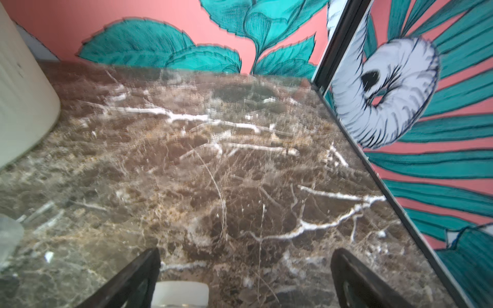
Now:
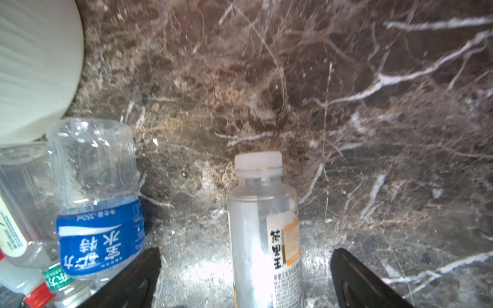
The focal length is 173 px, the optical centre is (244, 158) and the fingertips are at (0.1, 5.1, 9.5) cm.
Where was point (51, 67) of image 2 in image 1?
out of view
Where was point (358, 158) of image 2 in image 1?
[294, 305]
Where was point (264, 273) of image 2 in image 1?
out of view
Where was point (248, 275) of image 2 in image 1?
out of view
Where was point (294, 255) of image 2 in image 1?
out of view
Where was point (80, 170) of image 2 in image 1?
out of view
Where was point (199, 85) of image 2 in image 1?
[142, 199]
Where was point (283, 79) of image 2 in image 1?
[224, 209]
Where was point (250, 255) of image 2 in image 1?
out of view
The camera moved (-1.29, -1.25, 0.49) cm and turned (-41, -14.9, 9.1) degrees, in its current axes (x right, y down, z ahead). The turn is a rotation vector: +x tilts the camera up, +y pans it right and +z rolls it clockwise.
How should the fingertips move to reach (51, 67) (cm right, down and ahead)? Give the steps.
Same point in image 1: out of view, so can't triangulate
Depth ≈ 17.9 cm
Right of the camera ≈ -20.0 cm
Down from the camera ≈ -8.9 cm
From the fingertips = (right, down, depth) - fingertips = (-20.0, -8.9, 17.9) - (0.1, 5.1, 9.5) = (-20.1, -14.0, 8.4) cm
Between the fingers? no
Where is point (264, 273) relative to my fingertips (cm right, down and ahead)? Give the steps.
Same point in image 1: out of view, so can't triangulate
Depth ≈ 12.4 cm
Right of the camera ≈ 1.5 cm
Down from the camera ≈ 7.7 cm
From the fingertips = (right, down, depth) - fingertips = (1.5, 7.7, 12.4) - (0.1, 5.1, 9.5) = (1.4, 2.6, 2.9) cm
Between the fingers? no
